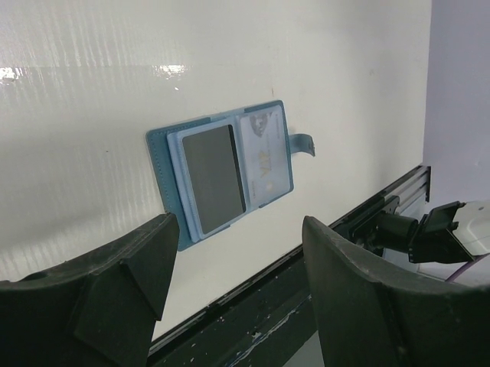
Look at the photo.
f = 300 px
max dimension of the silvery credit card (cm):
9.4
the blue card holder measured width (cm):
9.8
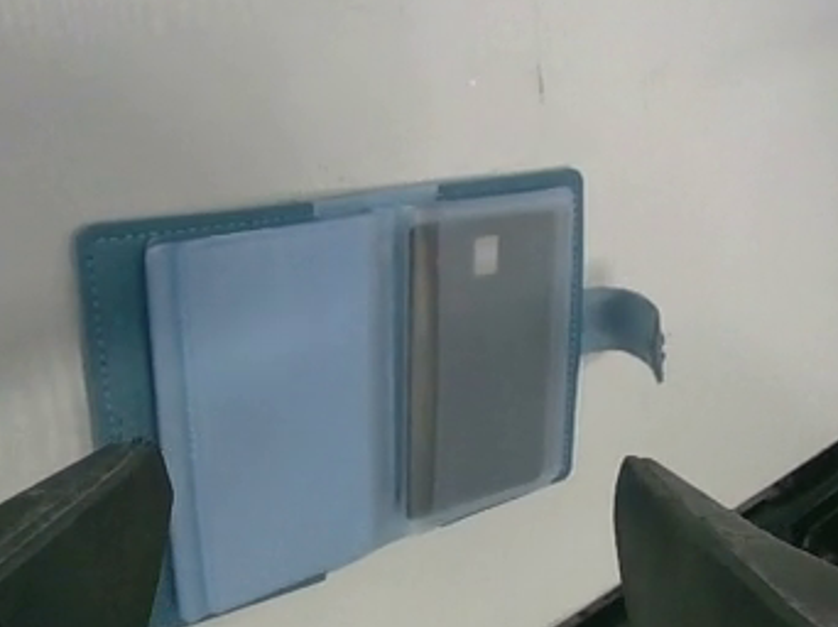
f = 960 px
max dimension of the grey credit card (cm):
8.6
